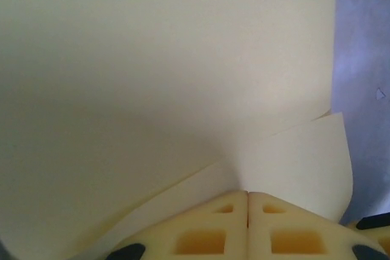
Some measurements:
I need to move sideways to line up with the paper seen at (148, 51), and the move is 2.0 cm left.
